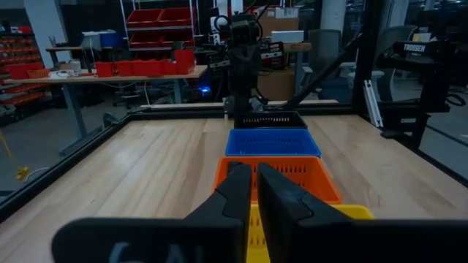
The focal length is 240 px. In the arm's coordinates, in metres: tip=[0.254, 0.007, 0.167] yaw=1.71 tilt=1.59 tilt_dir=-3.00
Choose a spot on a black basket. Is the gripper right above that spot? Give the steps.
Black basket: pixel (287, 120)
Spot straight below the gripper: below the image
Offset right in the image ≈ 0.098 m
Offset up in the image ≈ 0.409 m
Image right, in the arm's axes = (cos(yaw), sin(yaw)) = (cos(1.71), sin(1.71)) = (-0.139, 0.990)
Image up, in the arm's axes = (-sin(yaw), cos(yaw)) = (-0.990, -0.139)
Move = offset right · image right + offset up · image up = 0.098 · (-0.139, 0.990) + 0.409 · (-0.990, -0.139) = (-0.419, 0.040) m
Target = tip + move = (0.254, 0.007) + (-0.419, 0.040) = (-0.165, 0.047) m
Distance to move = √((-0.419)² + 0.040²) = 0.421 m
Lined up (within 0.02 m)? 0.421 ≥ 0.02, so no
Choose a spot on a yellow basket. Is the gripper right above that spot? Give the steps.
Yellow basket: pixel (356, 211)
Spot straight below the gripper: below the image
Offset right in the image ≈ 0.111 m
Offset up in the image ≈ 0.109 m
Image right, in the arm's axes = (cos(yaw), sin(yaw)) = (cos(1.71), sin(1.71)) = (-0.139, 0.990)
Image up, in the arm's axes = (-sin(yaw), cos(yaw)) = (-0.990, -0.139)
Move = offset right · image right + offset up · image up = 0.111 · (-0.139, 0.990) + 0.109 · (-0.990, -0.139) = (-0.123, 0.095) m
Target = tip + move = (0.254, 0.007) + (-0.123, 0.095) = (0.131, 0.102) m
Distance to move = √((-0.123)² + 0.095²) = 0.155 m
Lined up (within 0.02 m)? 0.155 ≥ 0.02, so no
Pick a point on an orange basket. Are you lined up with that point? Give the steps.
Orange basket: pixel (303, 169)
Spot straight below the gripper: below the image
Offset right in the image ≈ 0.089 m
Offset up in the image ≈ 0.232 m
Image right, in the arm's axes = (cos(yaw), sin(yaw)) = (cos(1.71), sin(1.71)) = (-0.139, 0.990)
Image up, in the arm's axes = (-sin(yaw), cos(yaw)) = (-0.990, -0.139)
Move = offset right · image right + offset up · image up = 0.089 · (-0.139, 0.990) + 0.232 · (-0.990, -0.139) = (-0.242, 0.056) m
Target = tip + move = (0.254, 0.007) + (-0.242, 0.056) = (0.012, 0.063) m
Distance to move = √((-0.242)² + 0.056²) = 0.248 m
Lined up (within 0.02 m)? 0.248 ≥ 0.02, so no
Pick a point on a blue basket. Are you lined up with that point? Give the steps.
Blue basket: pixel (251, 142)
Spot straight below the gripper: below the image
Offset right in the image ≈ 0.015 m
Offset up in the image ≈ 0.352 m
Image right, in the arm's axes = (cos(yaw), sin(yaw)) = (cos(1.71), sin(1.71)) = (-0.139, 0.990)
Image up, in the arm's axes = (-sin(yaw), cos(yaw)) = (-0.990, -0.139)
Move = offset right · image right + offset up · image up = 0.015 · (-0.139, 0.990) + 0.352 · (-0.990, -0.139) = (-0.351, -0.034) m
Target = tip + move = (0.254, 0.007) + (-0.351, -0.034) = (-0.097, -0.027) m
Distance to move = √((-0.351)² + (-0.034)²) = 0.353 m
Lined up (within 0.02 m)? 0.353 ≥ 0.02, so no
